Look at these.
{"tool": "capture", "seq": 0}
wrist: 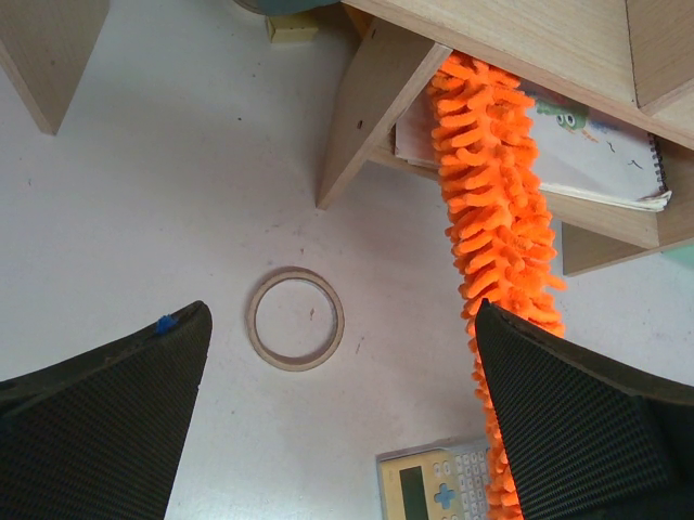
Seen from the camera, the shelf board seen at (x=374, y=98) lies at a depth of 12.6 inches.
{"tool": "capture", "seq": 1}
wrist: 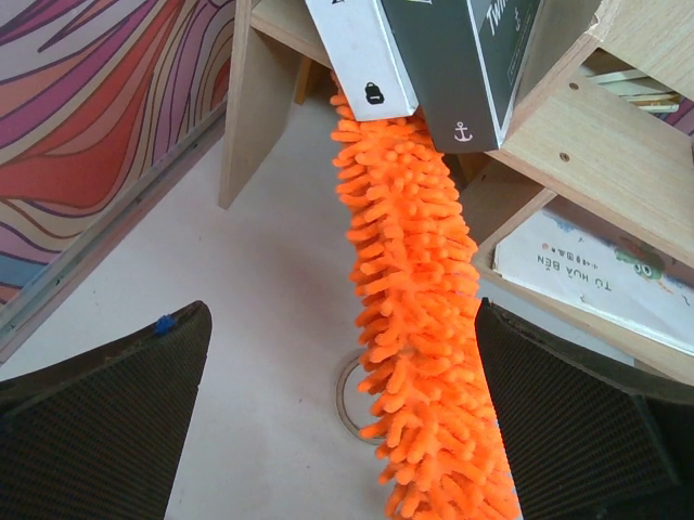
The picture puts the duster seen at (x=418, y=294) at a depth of 9.8 inches.
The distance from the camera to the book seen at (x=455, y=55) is 8.5 inches.
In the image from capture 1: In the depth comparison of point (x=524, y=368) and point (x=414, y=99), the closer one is point (x=524, y=368).
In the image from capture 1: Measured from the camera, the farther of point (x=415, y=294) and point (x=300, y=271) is point (x=300, y=271).
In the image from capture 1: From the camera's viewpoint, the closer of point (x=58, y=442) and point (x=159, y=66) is point (x=58, y=442).
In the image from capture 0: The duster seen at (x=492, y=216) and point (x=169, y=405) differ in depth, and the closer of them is point (x=169, y=405).
